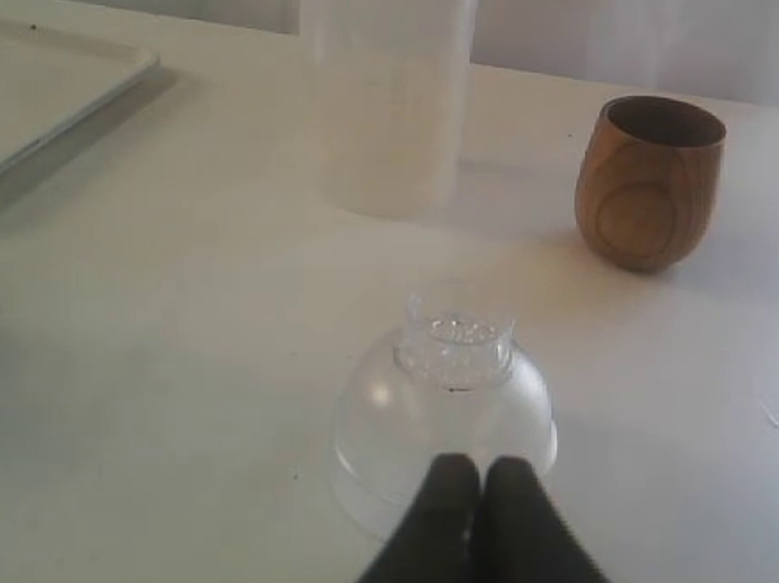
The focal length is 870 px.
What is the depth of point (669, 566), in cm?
31.7
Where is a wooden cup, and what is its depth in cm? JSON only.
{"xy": [650, 164], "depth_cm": 43.9}
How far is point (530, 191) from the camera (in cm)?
55.7
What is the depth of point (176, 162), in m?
0.540
